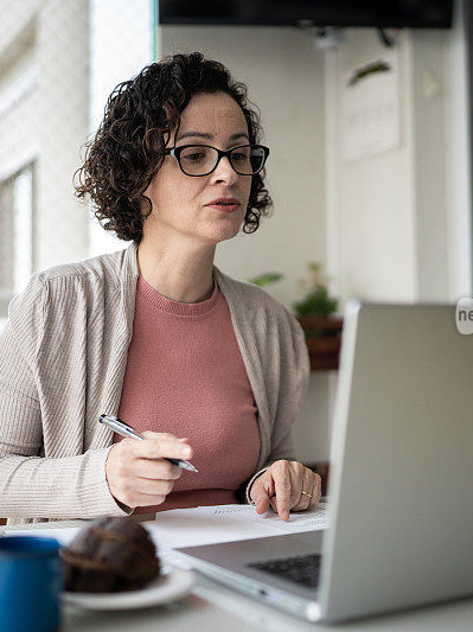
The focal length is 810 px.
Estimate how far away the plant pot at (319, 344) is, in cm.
286.3
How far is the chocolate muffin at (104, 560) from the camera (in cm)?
65.6
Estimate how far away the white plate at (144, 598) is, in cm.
64.4
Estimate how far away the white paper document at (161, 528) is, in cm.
99.4
